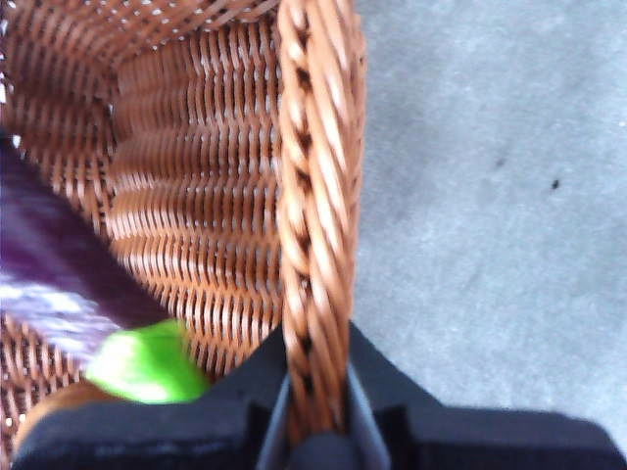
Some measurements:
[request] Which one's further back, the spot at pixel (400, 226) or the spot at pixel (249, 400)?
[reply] It would be the spot at pixel (400, 226).
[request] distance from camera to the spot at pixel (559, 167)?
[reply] Close to 188 millimetres.
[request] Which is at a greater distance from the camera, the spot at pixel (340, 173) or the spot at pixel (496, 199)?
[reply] The spot at pixel (496, 199) is further away.
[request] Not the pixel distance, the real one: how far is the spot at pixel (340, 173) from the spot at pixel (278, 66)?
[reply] Around 112 millimetres, point to point.
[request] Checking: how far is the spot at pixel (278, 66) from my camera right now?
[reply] It's roughly 184 millimetres from the lens.
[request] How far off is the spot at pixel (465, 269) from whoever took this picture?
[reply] Depth: 205 millimetres.
